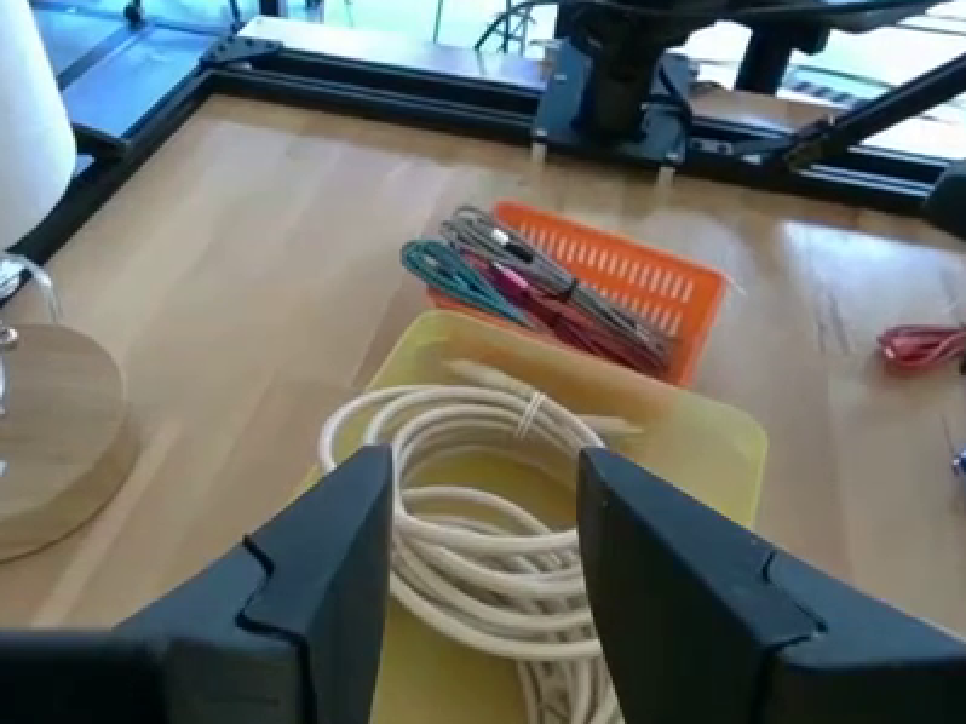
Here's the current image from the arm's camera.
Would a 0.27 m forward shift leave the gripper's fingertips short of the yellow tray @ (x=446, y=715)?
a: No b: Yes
a: No
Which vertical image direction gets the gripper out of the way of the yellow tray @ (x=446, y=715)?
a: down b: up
b: up
